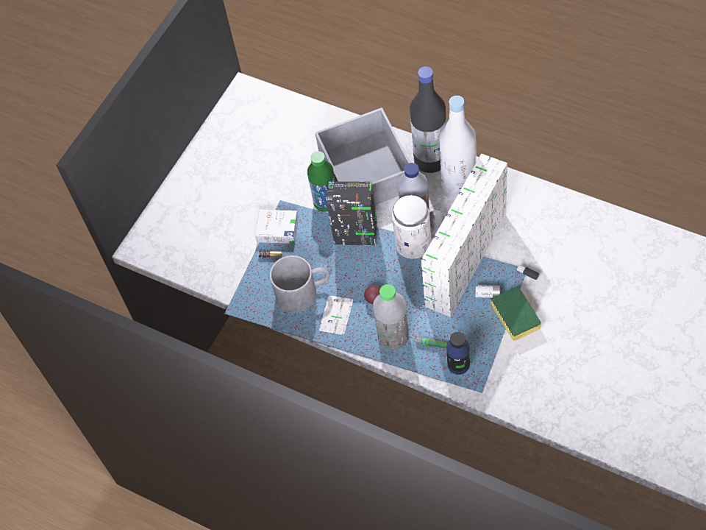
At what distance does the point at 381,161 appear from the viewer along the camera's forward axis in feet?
9.254

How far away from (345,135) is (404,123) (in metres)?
0.975

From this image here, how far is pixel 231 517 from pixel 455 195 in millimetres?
927

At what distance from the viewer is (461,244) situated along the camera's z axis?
246.5cm

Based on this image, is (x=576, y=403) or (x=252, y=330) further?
(x=252, y=330)

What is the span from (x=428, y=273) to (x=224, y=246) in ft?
1.646

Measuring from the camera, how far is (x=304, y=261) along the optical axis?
2602 mm

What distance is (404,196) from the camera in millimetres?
2637

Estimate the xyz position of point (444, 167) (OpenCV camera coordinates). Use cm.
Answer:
(19.4, -20.7, 266.7)

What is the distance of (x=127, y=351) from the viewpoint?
228.6 cm

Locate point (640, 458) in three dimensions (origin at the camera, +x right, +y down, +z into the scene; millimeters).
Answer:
(550, 371, 2410)

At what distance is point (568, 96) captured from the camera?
3773mm

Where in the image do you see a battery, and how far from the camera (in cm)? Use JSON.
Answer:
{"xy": [270, 254], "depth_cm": 270.4}

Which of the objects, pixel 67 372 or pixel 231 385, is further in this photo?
pixel 67 372

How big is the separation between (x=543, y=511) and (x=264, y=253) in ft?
3.233

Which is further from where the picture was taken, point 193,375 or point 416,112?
point 416,112

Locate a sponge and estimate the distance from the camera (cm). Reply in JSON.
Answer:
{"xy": [515, 313], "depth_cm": 256.2}

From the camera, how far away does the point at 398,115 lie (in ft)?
12.443

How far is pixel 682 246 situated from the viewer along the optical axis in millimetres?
2643
